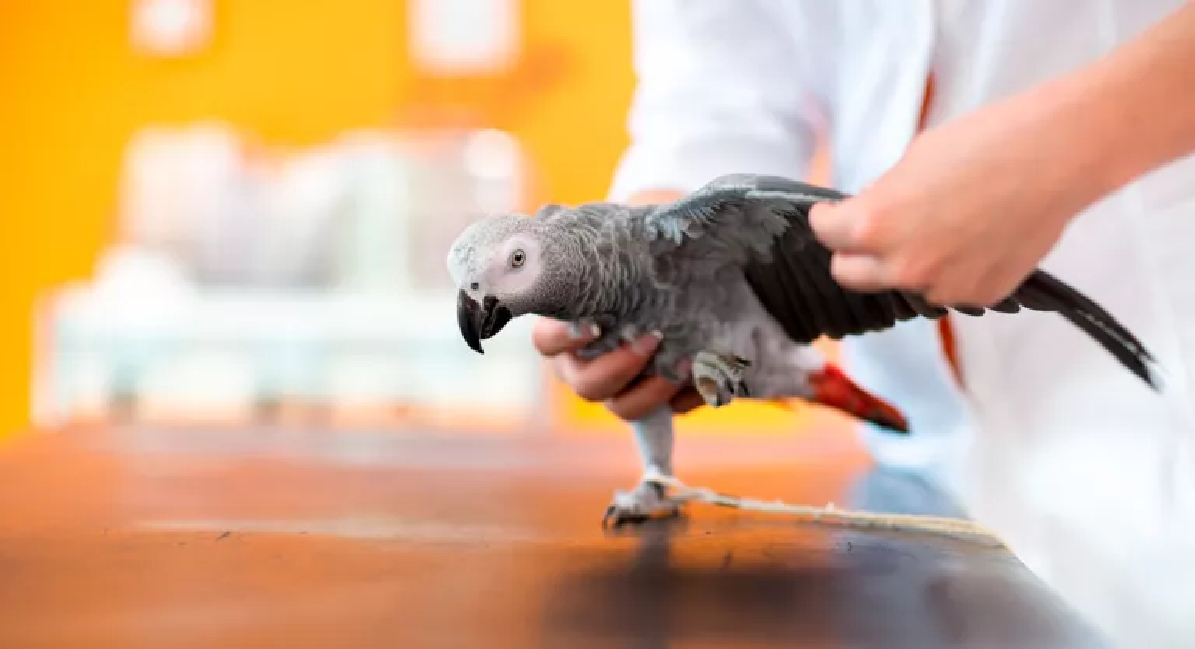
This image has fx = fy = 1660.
- I need the length of the african grey parrot at x=714, y=299. [cm]
- That's around 33.0 cm.
